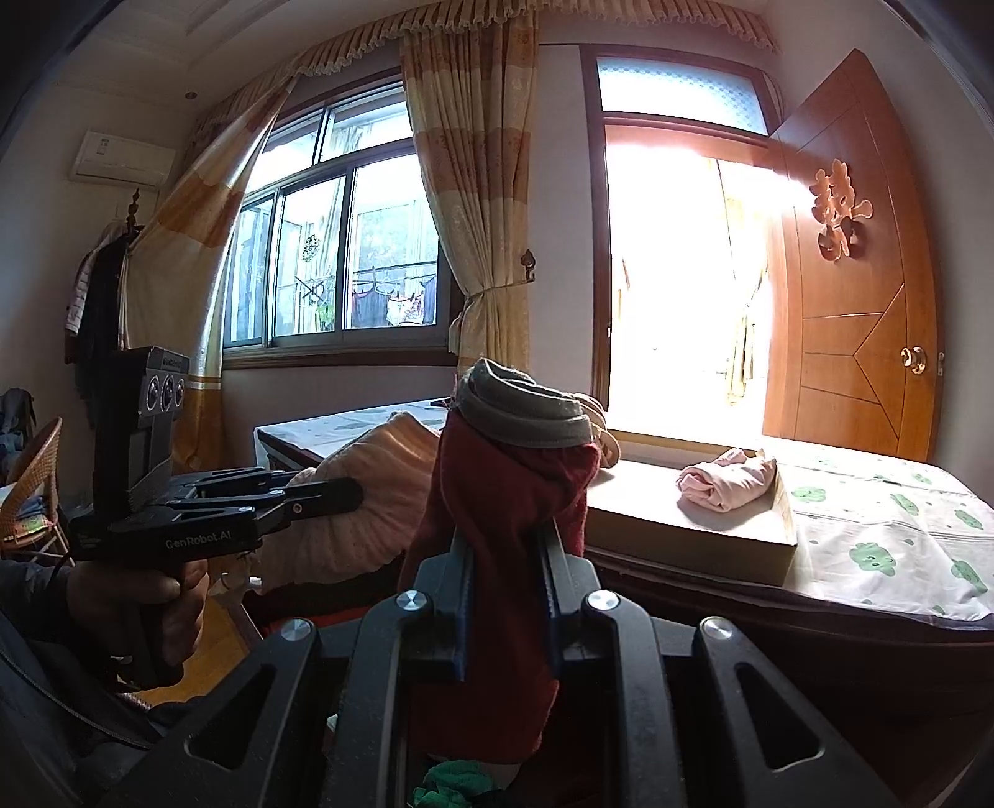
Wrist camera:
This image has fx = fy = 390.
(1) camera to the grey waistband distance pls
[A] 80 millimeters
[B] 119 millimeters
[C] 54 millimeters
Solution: [B]
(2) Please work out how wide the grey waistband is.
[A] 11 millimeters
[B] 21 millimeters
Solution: [B]
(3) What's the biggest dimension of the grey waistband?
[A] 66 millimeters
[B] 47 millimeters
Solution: [B]
